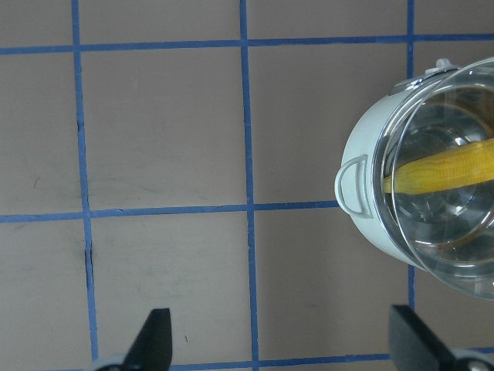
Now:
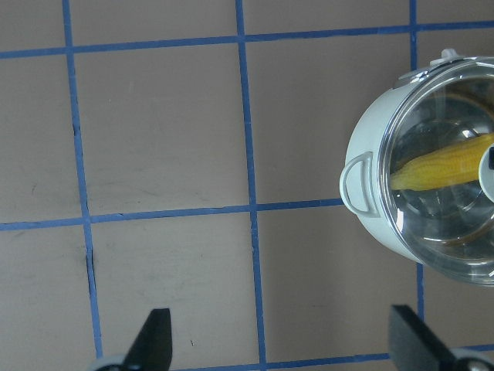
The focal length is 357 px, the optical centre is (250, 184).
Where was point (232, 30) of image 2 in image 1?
[235, 34]
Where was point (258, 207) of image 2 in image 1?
[255, 207]
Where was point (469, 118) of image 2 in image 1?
[461, 126]
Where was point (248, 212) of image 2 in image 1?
[245, 212]
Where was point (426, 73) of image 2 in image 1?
[421, 80]
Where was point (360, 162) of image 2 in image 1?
[354, 165]
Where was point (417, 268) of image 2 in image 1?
[408, 270]
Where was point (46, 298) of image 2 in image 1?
[44, 291]
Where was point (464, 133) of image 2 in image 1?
[456, 140]
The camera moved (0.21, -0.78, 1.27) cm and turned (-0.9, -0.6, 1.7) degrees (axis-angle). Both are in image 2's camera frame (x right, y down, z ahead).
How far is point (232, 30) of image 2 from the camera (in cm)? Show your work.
Match in image 1: (235, 34)
Lens distortion: small
Corrected for the turn = (235, 34) rotated by (0.9, 0.6, -1.7) degrees = (234, 28)
Shift in x = 234 − 232 = 2 px, too small to triangulate
Depth ≈ 49.6 cm
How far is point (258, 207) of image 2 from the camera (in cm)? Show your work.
Match in image 1: (255, 207)
Lens distortion: small
Corrected for the turn = (255, 207) rotated by (0.9, 0.6, -1.7) degrees = (259, 201)
Shift in y = 201 − 207 = -6 px, too small to triangulate
Depth ≈ 51.3 cm
